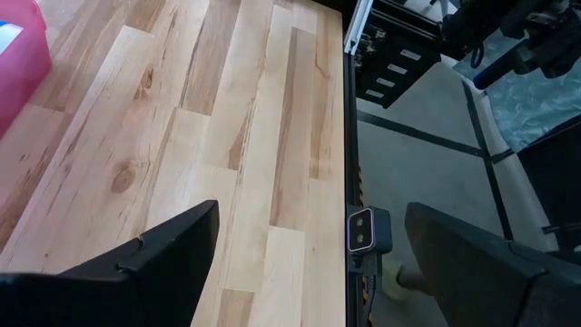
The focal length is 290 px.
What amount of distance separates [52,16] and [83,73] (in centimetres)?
8.9

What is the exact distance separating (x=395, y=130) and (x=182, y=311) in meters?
1.84

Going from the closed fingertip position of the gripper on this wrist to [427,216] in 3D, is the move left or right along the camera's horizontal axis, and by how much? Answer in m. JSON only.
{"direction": "right", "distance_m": 0.033}

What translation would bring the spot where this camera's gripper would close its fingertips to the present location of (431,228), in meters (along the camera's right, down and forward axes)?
(0.033, 0.000, -0.019)

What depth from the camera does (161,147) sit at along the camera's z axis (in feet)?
1.07

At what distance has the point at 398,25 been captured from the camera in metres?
0.58

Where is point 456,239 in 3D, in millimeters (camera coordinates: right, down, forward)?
(45, 20, 80)

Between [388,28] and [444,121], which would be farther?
[444,121]

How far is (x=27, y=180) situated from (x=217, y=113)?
198 millimetres

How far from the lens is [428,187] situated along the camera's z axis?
1.67 metres

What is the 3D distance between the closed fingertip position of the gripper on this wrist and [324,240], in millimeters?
249

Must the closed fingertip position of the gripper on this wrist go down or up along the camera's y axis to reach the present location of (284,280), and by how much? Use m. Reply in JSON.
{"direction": "down", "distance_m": 0.102}

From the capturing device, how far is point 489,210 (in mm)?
1765

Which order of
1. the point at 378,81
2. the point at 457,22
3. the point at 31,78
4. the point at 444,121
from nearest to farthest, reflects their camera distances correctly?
the point at 31,78 < the point at 457,22 < the point at 378,81 < the point at 444,121

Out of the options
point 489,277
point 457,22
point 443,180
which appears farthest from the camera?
point 443,180

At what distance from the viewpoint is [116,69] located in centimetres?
34.9

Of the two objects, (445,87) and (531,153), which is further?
(445,87)

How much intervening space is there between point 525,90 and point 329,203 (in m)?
2.37

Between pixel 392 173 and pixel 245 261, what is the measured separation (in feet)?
4.72

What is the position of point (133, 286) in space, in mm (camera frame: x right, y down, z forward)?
(-31, 24, 57)

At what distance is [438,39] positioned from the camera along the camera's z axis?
60.5 cm

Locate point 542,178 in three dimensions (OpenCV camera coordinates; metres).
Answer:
(1.502, 0.074, 1.748)

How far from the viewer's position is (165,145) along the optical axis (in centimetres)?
33.0

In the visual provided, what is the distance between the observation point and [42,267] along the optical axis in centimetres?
24.5

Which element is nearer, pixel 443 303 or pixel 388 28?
pixel 443 303

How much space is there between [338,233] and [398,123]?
161.5 centimetres

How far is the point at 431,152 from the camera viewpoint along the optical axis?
1812mm
